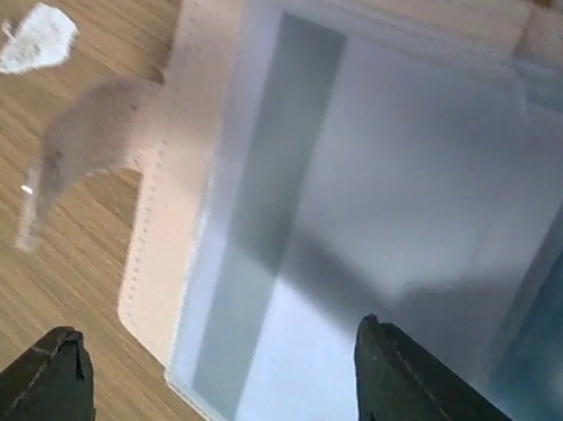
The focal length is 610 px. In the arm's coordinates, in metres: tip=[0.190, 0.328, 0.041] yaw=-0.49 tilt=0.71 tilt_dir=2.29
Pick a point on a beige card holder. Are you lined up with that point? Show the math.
Beige card holder: at (131, 123)
Where the gripper would land, going straight down: (306, 302)
Offset right in the picture ≈ -0.044 m
Offset up in the picture ≈ 0.030 m
Picture right, in the arm's axes = (cos(yaw), sin(yaw)) = (cos(-0.49), sin(-0.49)) = (0.882, -0.471)
Picture up, in the arm's axes = (-sin(yaw), cos(yaw)) = (0.471, 0.882)
Move = offset right × picture right + offset up × picture up = -0.044 × (0.882, -0.471) + 0.030 × (0.471, 0.882) = (-0.025, 0.047) m
Goal = tip + move = (0.190, 0.328) + (-0.025, 0.047) = (0.165, 0.375) m
Distance to move = √((-0.025)² + 0.047²) = 0.053 m
Lined up (within 0.02 m)? 0.053 ≥ 0.02, so no
